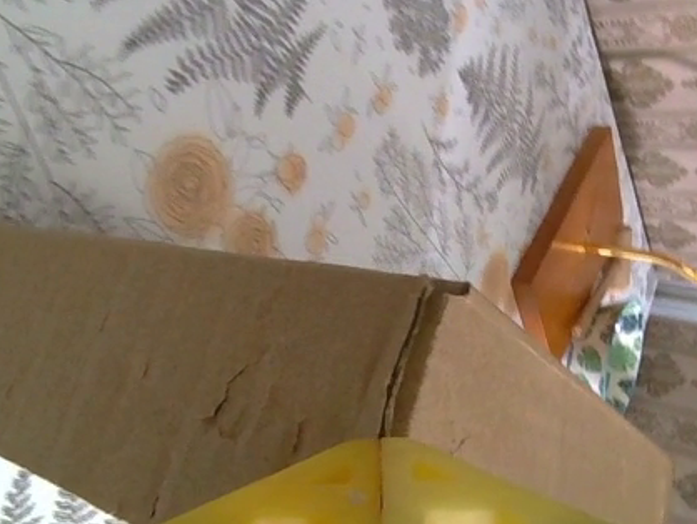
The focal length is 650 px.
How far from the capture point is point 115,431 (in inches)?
5.02

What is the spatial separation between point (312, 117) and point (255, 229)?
0.062 m

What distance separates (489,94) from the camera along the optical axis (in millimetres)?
440

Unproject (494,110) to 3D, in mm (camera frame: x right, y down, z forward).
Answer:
(103, -106, 450)

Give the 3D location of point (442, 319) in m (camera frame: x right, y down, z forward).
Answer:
(0.015, 0.009, 0.101)

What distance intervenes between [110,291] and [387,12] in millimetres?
251

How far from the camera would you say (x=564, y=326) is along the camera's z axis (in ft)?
1.887

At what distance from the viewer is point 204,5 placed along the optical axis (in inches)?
9.76

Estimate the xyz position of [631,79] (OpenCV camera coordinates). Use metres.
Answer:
(0.284, -0.183, 0.634)

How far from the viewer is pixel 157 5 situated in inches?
9.16

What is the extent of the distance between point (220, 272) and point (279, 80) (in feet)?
0.586

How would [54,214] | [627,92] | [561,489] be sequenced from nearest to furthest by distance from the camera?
[561,489] → [54,214] → [627,92]

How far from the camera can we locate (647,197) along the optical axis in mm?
789

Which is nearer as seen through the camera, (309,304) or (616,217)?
(309,304)

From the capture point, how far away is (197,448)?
11.5 cm

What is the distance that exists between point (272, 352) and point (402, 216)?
0.273 meters

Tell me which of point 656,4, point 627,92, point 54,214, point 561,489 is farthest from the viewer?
point 627,92

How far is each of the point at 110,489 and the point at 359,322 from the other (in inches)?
2.33

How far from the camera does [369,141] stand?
0.343 metres

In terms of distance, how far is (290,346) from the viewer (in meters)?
0.111

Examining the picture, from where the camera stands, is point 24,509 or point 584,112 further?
point 584,112

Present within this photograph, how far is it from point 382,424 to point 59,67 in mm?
172

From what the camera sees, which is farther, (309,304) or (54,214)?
(54,214)
